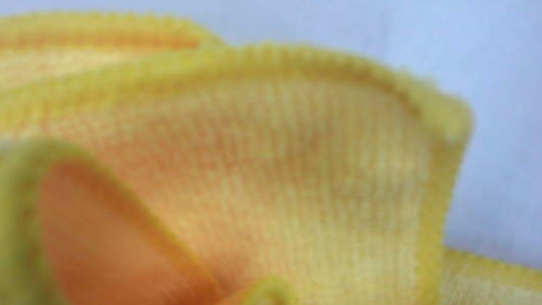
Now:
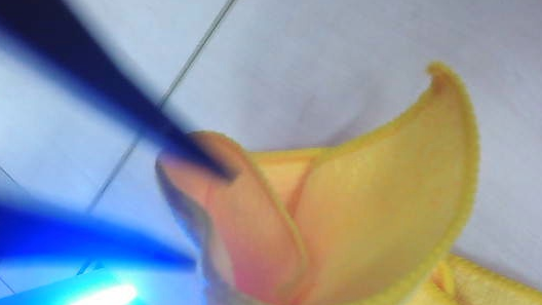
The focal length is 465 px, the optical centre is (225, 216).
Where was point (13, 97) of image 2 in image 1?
out of view
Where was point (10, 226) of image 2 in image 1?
moved
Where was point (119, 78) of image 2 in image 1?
moved
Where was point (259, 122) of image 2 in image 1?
out of view
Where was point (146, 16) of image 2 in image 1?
out of view
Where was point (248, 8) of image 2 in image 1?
out of view
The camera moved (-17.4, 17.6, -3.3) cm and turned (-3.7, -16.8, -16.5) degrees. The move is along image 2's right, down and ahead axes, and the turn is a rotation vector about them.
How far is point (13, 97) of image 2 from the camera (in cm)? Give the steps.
In image 1: out of view, so can't triangulate
Estimated depth ≈ 24.7 cm
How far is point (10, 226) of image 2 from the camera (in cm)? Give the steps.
In image 1: it moved, so can't triangulate
Estimated depth ≈ 9.1 cm
